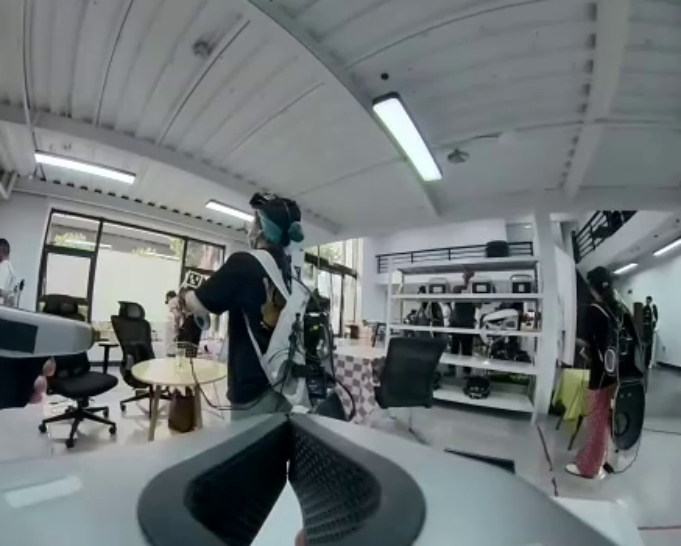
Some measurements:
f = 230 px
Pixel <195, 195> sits 3.3 m from the camera.
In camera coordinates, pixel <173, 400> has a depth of 1.1 m.
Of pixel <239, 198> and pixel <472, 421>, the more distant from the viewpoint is pixel <239, 198>.
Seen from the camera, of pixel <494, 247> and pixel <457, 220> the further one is pixel <457, 220>.
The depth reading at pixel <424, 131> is 2.2 m.
